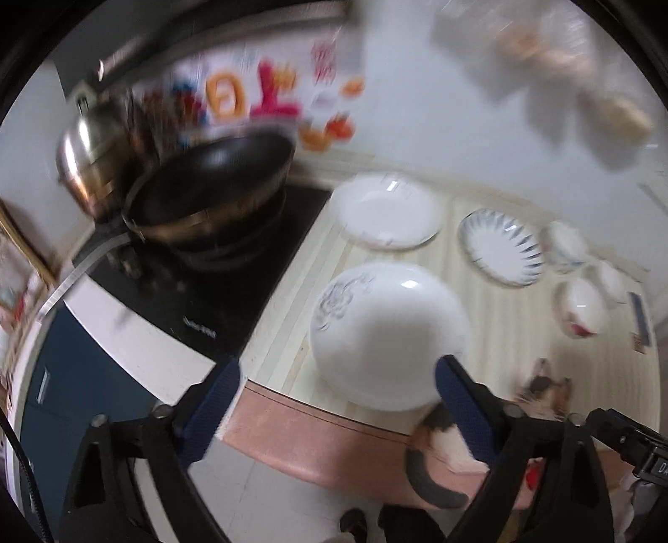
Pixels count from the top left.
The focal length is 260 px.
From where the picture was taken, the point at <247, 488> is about 73.9 cm away.
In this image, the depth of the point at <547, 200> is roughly 41.1 cm.
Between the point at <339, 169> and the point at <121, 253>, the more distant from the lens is the point at <339, 169>.
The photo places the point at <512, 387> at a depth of 27.3 cm.
